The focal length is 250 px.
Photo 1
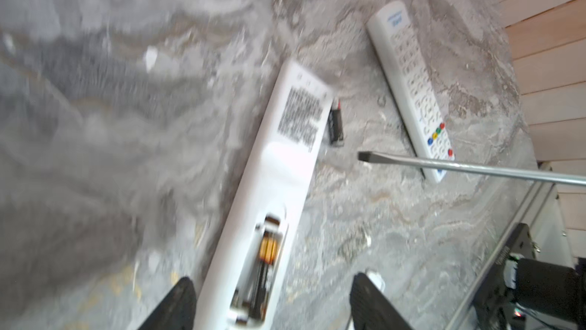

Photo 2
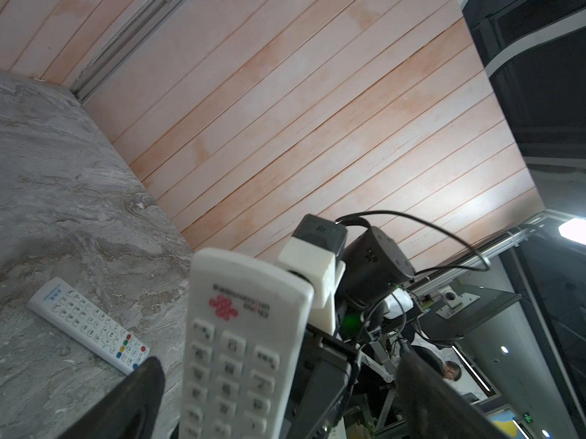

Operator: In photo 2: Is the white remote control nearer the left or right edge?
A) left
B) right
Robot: A) left
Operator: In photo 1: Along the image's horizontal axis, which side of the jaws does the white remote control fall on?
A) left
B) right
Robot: B) right
